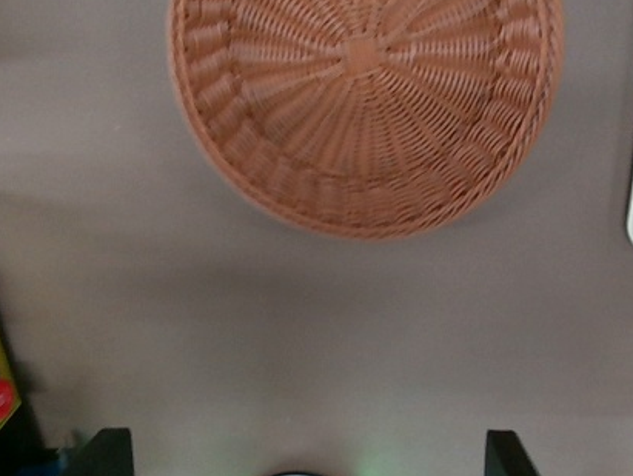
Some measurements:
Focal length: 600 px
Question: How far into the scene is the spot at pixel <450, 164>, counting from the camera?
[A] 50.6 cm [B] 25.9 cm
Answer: A

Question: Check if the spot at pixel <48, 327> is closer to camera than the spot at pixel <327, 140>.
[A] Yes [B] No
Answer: B

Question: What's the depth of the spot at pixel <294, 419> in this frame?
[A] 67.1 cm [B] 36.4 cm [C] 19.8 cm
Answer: A

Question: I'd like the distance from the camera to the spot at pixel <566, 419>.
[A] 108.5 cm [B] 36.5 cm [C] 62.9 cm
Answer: C

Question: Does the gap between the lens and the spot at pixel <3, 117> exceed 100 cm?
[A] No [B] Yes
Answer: A

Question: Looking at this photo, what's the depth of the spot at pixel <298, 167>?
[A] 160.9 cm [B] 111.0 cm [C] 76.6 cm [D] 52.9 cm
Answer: D

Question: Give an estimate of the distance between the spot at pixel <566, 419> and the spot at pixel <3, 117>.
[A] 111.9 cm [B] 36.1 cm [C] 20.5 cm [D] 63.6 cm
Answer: D

